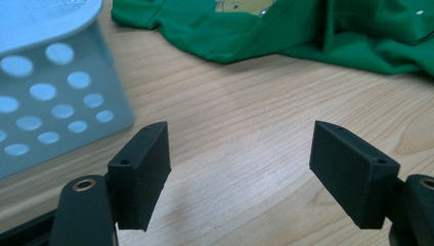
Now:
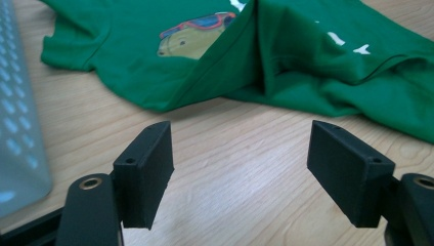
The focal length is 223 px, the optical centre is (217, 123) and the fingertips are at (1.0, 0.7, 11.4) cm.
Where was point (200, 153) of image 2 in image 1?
[261, 100]
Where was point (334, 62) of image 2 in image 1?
[394, 18]
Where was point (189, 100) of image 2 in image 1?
[251, 53]
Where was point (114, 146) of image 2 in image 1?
[183, 90]
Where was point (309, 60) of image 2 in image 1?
[370, 17]
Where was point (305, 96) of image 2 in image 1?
[362, 54]
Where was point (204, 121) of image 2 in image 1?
[263, 74]
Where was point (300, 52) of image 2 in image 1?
[361, 8]
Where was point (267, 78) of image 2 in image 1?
[328, 33]
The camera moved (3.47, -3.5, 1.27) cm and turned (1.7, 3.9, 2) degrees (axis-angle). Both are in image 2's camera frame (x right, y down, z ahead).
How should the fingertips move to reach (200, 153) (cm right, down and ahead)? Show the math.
Same point in image 1: (261, 100)
Lens distortion: small
With the camera's turn undone = (261, 100) rotated by (-1.7, -3.9, -2) degrees = (245, 106)
Parallax in y = 106 - 153 = -47 px
Pixels from centre = 106 - 123 = -17 px
Depth = (focal length · move down - pixels from centre · move ahead) / parallax = (223 · (-3.5) - (-17) · 1.27) / (-47) = (-780.5 - (-21.59)) / (-47) = -758.91 / (-47) = 16.1 cm
Right of the camera = (x - centre x) · depth / focal length = (200 - 217) · 16.1 / 223 = -1.2 cm
Down from the camera = (y - centre y) · depth / focal length = (153 - 123) · 16.1 / 223 = 2.2 cm
Offset = (right, down, depth) - fingertips = (-1.2, 2.2, 16.1) - (1.0, 0.7, 11.4) = (-2.2, 1.5, 4.7) cm
Is that point where the fingertips would close? no
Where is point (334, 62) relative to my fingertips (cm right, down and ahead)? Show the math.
Same point in image 1: (394, 18)
Lens distortion: small
With the camera's turn undone = (394, 18) rotated by (-1.7, -3.9, -2) degrees = (365, 25)
Parallax in y = 25 - 62 = -37 px
Pixels from centre = 25 - 123 = -98 px
Depth = (focal length · move down - pixels from centre · move ahead) / parallax = (223 · (-3.5) - (-98) · 1.27) / (-37) = (-780.5 - (-124.46)) / (-37) = -656.04 / (-37) = 17.7 cm
Right of the camera = (x - centre x) · depth / focal length = (334 - 217) · 17.7 / 223 = 9.3 cm
Down from the camera = (y - centre y) · depth / focal length = (62 - 123) · 17.7 / 223 = -4.8 cm
Offset = (right, down, depth) - fingertips = (9.3, -4.8, 17.7) - (1.0, 0.7, 11.4) = (8.3, -5.5, 6.3) cm
Is that point where the fingertips would close? no
